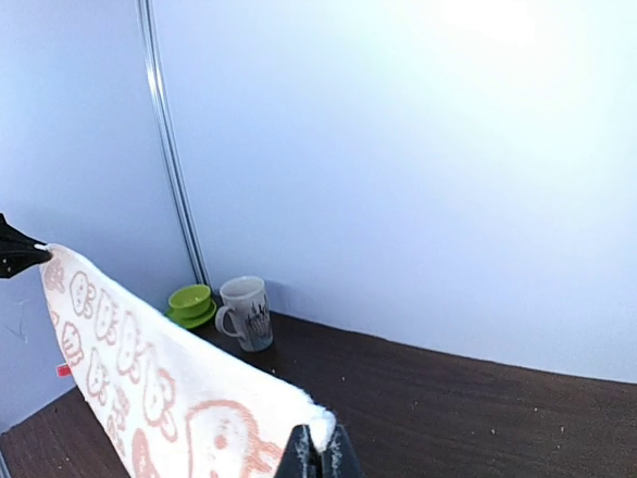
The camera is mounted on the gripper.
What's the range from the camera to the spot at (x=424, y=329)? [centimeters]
It's 66.0cm away.
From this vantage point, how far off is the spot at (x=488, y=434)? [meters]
Estimated at 0.453m.
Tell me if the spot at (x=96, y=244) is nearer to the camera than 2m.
Yes
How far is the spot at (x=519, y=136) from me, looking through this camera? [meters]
That's 0.454m.
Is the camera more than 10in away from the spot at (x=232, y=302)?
Yes
